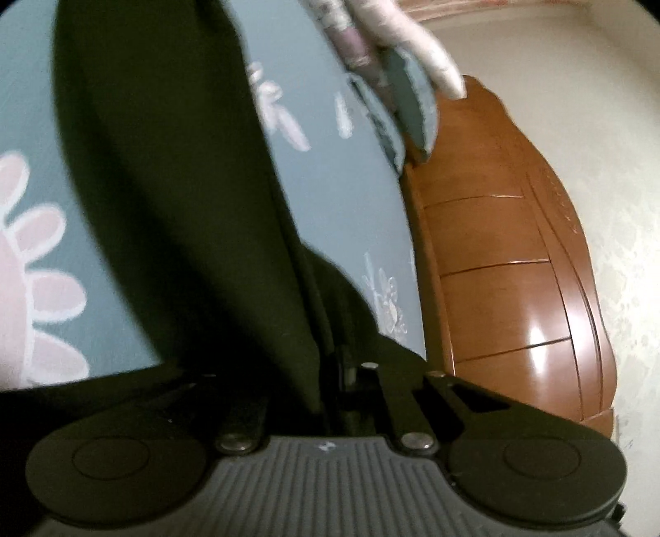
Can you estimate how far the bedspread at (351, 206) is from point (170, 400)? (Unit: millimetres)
358
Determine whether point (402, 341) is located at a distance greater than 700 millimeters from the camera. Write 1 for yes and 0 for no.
0
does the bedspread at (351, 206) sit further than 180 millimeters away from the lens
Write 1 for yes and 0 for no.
1
